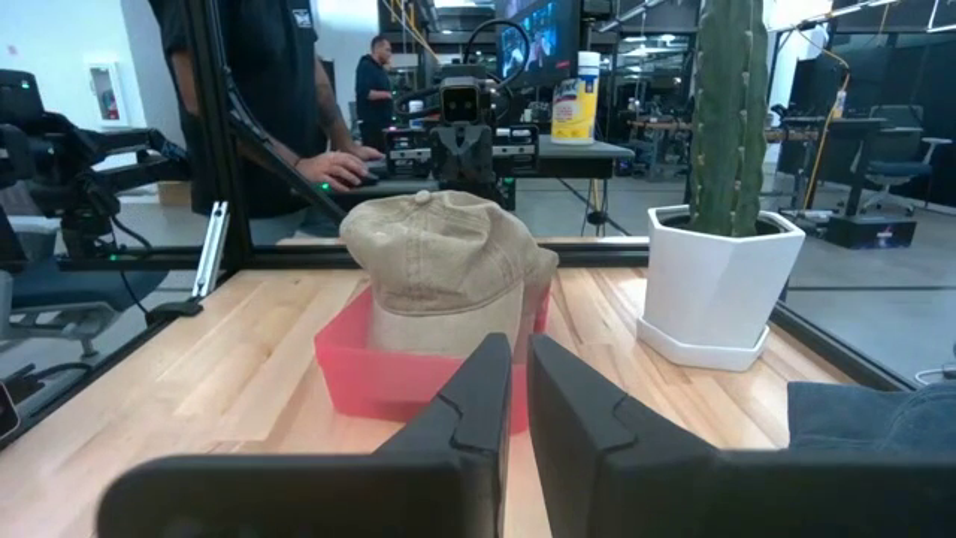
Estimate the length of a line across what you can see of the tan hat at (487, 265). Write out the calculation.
Physical size ≈ 18.7 cm
Edge pixels: (373, 286), (554, 254)
Size in the image = √((554 − 373)² + (286 − 254)²) = 184 px
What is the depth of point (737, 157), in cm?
43.9
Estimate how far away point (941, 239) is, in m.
4.13
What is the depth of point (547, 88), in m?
1.38
